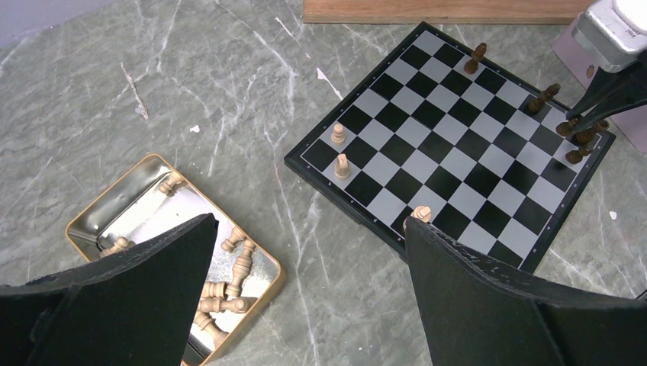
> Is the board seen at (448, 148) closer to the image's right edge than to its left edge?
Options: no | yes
yes
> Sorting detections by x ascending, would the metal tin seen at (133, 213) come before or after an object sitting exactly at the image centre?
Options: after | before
before
